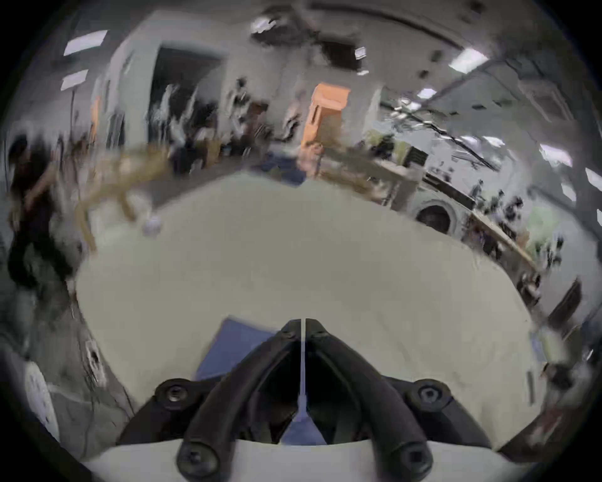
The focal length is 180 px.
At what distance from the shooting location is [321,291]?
363mm

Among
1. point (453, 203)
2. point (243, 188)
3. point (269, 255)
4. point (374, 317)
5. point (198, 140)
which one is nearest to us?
point (374, 317)

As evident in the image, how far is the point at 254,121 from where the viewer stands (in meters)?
3.461

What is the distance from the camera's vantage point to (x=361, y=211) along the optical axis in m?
0.762

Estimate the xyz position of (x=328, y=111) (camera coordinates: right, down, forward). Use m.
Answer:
(0.879, -4.308, 4.857)

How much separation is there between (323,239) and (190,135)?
2.592m

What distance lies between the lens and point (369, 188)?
166.3cm

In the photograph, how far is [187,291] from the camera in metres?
0.286

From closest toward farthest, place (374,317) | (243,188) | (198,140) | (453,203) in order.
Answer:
1. (374,317)
2. (243,188)
3. (453,203)
4. (198,140)

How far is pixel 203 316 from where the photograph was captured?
0.259 meters

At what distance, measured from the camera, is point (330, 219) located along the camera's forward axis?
0.619 metres

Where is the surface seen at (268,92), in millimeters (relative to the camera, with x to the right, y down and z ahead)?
(-1000, -4530, 4135)

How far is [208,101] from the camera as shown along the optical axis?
3111mm

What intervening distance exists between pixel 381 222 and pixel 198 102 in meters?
4.702

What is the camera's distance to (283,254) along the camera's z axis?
1.397 feet

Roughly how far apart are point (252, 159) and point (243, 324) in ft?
11.381

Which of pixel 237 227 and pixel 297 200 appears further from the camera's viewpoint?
pixel 297 200

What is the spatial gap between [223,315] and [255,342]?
0.236 ft

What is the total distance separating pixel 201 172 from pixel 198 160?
188mm

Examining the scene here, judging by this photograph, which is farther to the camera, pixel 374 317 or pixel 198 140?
pixel 198 140

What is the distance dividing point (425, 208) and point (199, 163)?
2.747 meters

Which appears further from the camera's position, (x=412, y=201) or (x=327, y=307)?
(x=412, y=201)

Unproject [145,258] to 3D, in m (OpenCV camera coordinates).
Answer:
(-0.355, 0.038, 0.304)
